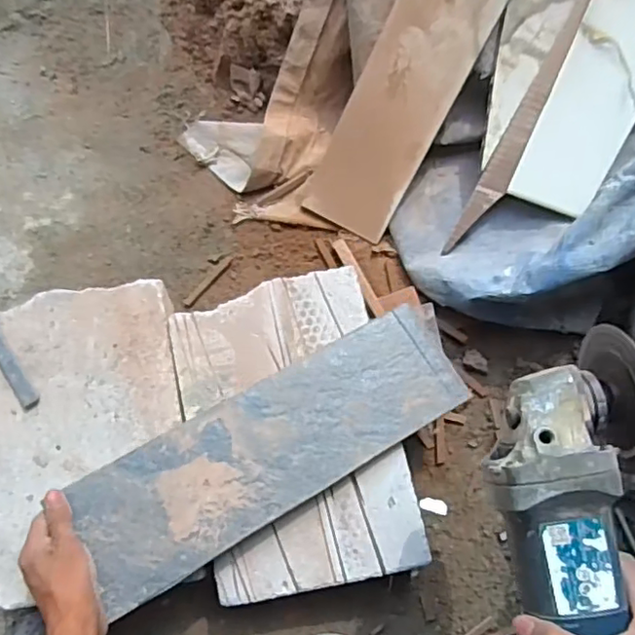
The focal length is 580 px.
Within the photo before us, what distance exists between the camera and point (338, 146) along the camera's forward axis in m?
0.695

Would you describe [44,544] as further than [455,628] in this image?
No

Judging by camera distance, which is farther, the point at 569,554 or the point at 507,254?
the point at 507,254

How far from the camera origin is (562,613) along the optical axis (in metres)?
0.349

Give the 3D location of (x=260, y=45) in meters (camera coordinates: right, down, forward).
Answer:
(-0.073, -0.313, 0.734)

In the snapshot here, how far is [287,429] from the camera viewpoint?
20.84 inches

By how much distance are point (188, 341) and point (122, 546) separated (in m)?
0.211

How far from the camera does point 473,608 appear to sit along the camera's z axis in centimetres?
56.4

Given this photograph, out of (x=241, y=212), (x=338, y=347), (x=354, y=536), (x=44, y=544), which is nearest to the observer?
(x=44, y=544)

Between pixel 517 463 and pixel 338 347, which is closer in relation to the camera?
pixel 517 463

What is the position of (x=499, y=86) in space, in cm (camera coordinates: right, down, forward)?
(17.9, -22.6, 65.3)

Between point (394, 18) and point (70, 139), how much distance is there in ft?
1.412

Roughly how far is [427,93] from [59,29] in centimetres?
58.1

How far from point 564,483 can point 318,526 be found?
0.793 feet

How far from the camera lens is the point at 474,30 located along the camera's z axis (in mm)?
649

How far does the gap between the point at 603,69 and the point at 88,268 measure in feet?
1.880

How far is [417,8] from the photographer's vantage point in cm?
65.7

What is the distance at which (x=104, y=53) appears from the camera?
2.844ft

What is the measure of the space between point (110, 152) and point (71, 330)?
0.985ft

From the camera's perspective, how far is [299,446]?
52.4 centimetres

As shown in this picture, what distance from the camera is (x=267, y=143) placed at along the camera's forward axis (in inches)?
27.47

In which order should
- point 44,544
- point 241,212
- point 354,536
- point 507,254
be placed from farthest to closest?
point 241,212, point 507,254, point 354,536, point 44,544

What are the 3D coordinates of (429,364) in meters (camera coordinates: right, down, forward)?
(0.105, 0.051, 0.572)
